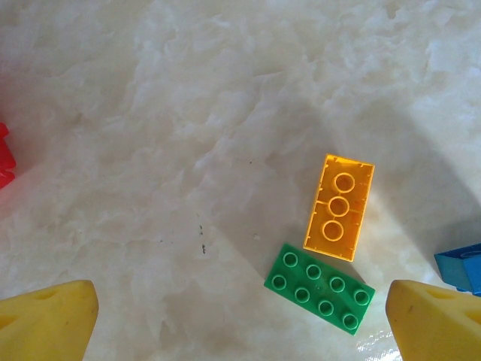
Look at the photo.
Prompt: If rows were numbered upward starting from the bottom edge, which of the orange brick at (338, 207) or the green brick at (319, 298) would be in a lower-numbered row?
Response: the green brick

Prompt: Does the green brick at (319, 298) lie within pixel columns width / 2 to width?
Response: yes

